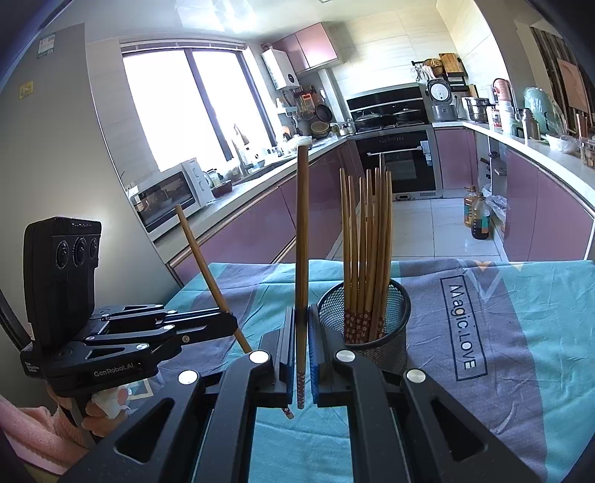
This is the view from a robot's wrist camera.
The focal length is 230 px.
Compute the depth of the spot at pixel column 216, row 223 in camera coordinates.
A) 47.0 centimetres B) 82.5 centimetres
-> B)
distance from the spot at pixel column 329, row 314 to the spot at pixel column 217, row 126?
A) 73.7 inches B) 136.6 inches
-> A)
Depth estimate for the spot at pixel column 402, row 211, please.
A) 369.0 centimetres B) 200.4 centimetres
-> B)
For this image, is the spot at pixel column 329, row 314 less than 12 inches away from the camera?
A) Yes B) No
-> A)
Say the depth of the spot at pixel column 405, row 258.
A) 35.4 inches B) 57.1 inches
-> B)
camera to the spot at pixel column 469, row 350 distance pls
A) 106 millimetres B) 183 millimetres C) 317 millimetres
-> B)
